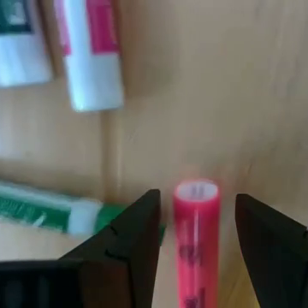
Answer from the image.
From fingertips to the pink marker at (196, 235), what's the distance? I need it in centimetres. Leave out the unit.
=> 1.2
